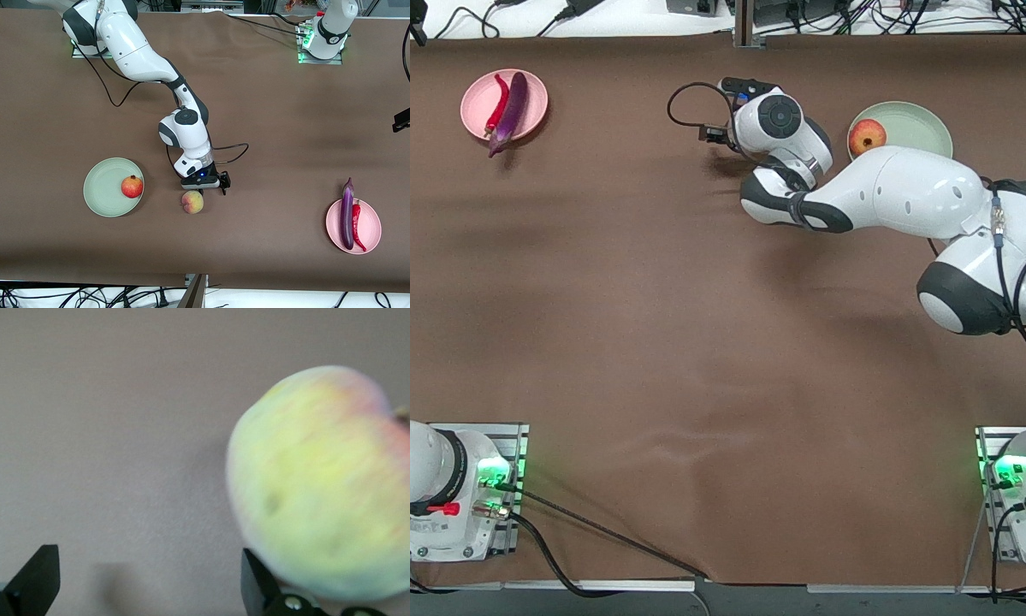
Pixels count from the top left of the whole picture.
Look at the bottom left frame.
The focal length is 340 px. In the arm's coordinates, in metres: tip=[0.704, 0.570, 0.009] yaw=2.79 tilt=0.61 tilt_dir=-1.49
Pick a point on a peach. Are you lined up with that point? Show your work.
Peach: pixel (339, 485)
Where the gripper would land if lowered straight down: (153, 557)
Gap right in the image ≈ 0.082 m
Gap up in the image ≈ 0.017 m
Image right, in the arm's axes = (cos(yaw), sin(yaw)) = (cos(2.79), sin(2.79)) = (-0.939, 0.344)
Image up, in the arm's axes = (-sin(yaw), cos(yaw)) = (-0.344, -0.939)
Move = gap right × image right + gap up × image up = 0.082 × (-0.939, 0.344) + 0.017 × (-0.344, -0.939) = (-0.083, 0.012) m
Target = tip + move = (0.704, 0.570) + (-0.083, 0.012) = (0.621, 0.582) m
Length of the move = √((-0.083)² + 0.012²) = 0.084 m
Lined up (within 0.02 m)? 0.084 ≥ 0.02, so no
